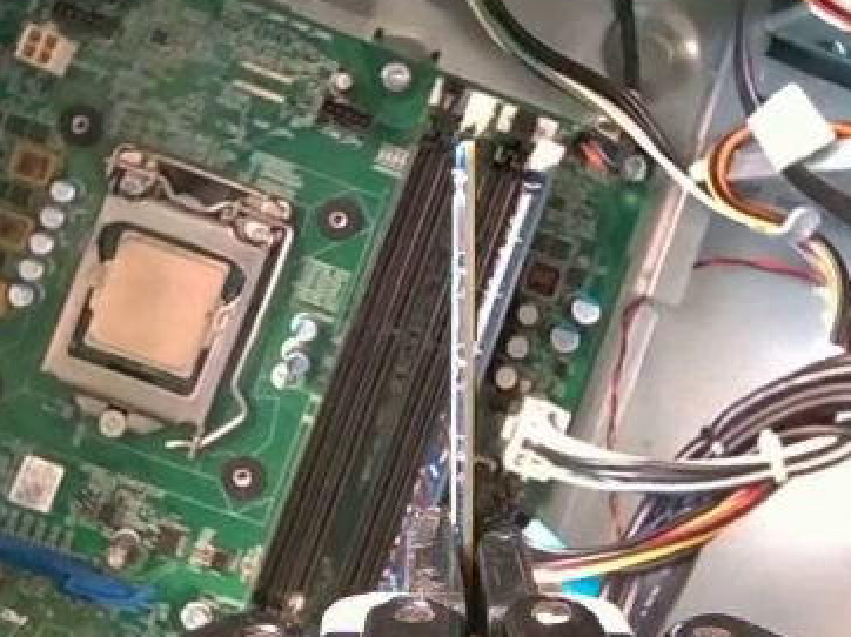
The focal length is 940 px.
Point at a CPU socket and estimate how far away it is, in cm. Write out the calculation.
Position in the image: (184, 255)
Endpoints: (130, 429), (213, 176)
Size in pixels = sqrt((213 - 130)**2 + (429 - 176)**2) = 266 px
True size ~ 7.2 cm
Distance from the camera = focal length * true size / size in pixels = 940 * 7.2 / 266 = 25.4 cm
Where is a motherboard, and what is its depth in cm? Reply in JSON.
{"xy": [52, 200], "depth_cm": 25.4}
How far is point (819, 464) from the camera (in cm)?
20.9
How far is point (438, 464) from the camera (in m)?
0.253
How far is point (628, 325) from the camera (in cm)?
27.5
